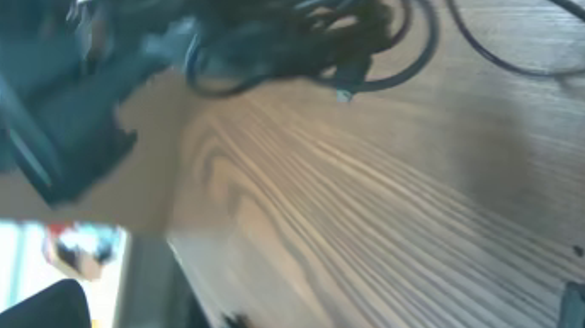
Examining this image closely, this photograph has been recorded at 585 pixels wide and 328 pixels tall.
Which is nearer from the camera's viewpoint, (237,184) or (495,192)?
(495,192)

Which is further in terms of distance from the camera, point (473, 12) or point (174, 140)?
point (174, 140)

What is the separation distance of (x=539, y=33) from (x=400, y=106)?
0.12 meters

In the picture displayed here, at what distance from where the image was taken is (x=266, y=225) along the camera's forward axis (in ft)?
1.90

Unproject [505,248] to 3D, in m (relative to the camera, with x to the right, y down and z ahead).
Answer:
(0.111, 0.044, 0.283)

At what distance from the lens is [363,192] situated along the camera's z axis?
0.41 m

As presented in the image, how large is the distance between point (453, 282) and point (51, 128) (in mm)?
225

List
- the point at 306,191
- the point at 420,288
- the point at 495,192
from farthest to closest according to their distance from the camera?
the point at 306,191
the point at 420,288
the point at 495,192

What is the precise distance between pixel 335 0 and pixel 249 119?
0.46m

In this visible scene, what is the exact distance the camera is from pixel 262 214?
23.24 inches

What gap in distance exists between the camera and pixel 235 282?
2.124ft

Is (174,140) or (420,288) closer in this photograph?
(420,288)

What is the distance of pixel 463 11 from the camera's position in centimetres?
32.5

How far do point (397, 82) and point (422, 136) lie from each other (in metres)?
0.05

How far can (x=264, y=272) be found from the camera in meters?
0.57

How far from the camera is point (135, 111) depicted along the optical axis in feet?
3.03

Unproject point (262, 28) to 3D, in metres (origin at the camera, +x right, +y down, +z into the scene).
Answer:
(-0.011, -0.050, 0.201)

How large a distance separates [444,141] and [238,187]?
0.37 m

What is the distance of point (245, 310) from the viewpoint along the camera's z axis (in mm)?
611

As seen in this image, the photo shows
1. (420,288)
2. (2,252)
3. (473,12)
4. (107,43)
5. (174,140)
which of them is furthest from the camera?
(2,252)

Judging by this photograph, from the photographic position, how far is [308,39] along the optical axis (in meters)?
0.20

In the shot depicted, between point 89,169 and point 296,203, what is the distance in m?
0.28

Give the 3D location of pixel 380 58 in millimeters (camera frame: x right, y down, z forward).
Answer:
(66, -79, 406)
